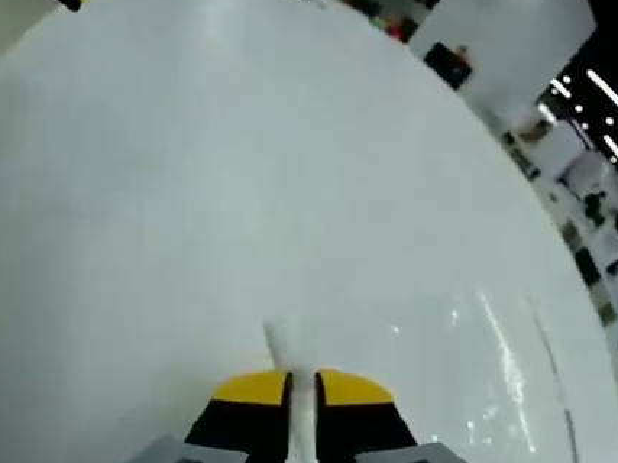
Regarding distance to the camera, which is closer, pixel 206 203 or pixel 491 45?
pixel 206 203

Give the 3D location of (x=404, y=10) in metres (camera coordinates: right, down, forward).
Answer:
(1.379, -3.079, 3.339)

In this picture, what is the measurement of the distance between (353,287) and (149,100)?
7.44 inches

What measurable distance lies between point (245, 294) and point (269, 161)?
0.103 metres

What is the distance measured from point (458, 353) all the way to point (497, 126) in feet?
7.961

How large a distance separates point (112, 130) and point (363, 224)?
0.598ft

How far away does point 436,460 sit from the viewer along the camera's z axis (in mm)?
49

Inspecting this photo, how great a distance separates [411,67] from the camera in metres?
0.829

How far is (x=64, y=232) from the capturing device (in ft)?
0.356

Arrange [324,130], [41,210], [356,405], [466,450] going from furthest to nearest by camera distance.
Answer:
[324,130]
[466,450]
[41,210]
[356,405]

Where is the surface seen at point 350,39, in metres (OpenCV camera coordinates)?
(0.106, -0.465, 0.636)

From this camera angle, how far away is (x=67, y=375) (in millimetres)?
80

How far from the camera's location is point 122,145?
0.500 ft

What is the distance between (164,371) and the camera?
0.103 meters

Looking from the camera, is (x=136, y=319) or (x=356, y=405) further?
(x=136, y=319)

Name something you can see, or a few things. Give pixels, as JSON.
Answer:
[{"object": "clear resealable bag", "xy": [487, 359]}]

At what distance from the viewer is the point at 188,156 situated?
0.174 metres

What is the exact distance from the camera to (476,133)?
723 millimetres
